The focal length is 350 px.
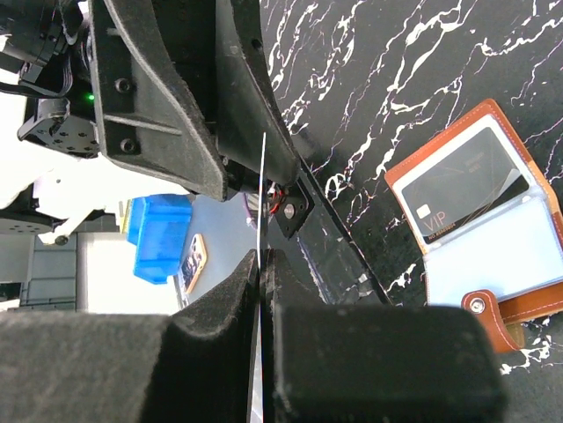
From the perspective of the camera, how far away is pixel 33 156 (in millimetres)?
319

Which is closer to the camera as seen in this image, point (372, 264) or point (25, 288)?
point (372, 264)

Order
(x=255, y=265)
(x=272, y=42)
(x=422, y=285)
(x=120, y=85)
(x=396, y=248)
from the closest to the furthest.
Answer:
(x=255, y=265), (x=120, y=85), (x=422, y=285), (x=396, y=248), (x=272, y=42)

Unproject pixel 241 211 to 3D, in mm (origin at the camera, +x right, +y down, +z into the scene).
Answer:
(-71, -7, 603)

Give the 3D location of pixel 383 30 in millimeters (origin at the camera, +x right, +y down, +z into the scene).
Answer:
(101, -185, 345)

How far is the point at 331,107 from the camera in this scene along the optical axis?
408mm

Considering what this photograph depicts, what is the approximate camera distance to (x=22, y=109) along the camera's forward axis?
0.926 feet

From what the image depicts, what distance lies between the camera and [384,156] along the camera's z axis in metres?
0.335

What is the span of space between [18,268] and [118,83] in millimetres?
985

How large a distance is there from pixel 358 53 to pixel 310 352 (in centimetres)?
39.8

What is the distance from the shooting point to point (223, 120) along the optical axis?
0.606ft

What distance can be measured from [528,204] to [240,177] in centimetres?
31.1

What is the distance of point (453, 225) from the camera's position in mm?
262

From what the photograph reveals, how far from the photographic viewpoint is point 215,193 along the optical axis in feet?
0.496

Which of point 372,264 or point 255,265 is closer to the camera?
point 255,265

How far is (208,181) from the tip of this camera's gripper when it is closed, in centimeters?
4.0

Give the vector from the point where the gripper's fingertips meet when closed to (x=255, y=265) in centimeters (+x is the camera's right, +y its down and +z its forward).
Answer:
(-0.1, 0.1, -2.9)

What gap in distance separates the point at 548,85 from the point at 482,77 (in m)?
0.047

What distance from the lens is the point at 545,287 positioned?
0.185 metres

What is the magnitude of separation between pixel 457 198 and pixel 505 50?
110 millimetres

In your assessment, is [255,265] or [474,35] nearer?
[255,265]

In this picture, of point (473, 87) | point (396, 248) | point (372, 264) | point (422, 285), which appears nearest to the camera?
point (473, 87)

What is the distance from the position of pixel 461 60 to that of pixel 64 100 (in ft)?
1.004

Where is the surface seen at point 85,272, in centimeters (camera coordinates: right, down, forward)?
(-128.2, 37.8, 224.2)

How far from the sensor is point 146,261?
84.6cm

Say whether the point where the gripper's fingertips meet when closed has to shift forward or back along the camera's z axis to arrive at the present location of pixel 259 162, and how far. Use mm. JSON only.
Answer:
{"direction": "forward", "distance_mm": 25}

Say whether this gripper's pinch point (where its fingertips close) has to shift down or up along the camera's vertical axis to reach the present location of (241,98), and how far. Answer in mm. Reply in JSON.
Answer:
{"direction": "up", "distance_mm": 75}
